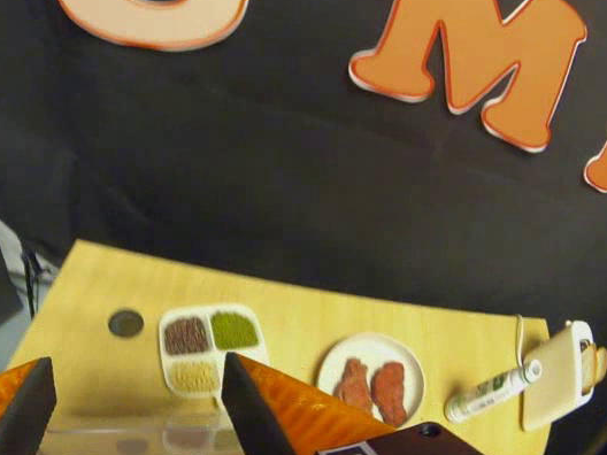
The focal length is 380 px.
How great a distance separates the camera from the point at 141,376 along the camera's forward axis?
451 mm

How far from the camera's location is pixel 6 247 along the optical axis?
838mm

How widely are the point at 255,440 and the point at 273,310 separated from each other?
1.700 ft

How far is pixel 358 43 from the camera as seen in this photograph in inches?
16.25

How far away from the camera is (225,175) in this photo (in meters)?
0.60

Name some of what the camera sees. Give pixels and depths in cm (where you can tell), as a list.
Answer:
- compartment dish (207,349): 51.3 cm
- small bottle (493,388)
- toaster (560,360)
- wooden bench (89,305): 50.0 cm

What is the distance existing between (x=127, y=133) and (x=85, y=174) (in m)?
0.18

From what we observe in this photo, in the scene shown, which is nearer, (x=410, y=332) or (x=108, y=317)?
(x=108, y=317)

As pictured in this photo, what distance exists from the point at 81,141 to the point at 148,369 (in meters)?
0.49

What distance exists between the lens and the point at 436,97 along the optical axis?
0.45 metres

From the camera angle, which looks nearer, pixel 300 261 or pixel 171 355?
pixel 171 355

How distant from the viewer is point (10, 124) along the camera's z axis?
1.801ft

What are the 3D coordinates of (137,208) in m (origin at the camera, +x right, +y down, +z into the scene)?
(-0.338, -0.044, 0.694)

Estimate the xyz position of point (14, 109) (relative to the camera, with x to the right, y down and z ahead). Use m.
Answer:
(-0.546, -0.278, 0.522)

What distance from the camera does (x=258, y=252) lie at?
735mm

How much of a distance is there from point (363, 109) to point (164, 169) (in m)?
0.36

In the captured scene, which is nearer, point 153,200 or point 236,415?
point 236,415

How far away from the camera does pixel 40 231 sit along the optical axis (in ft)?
2.69
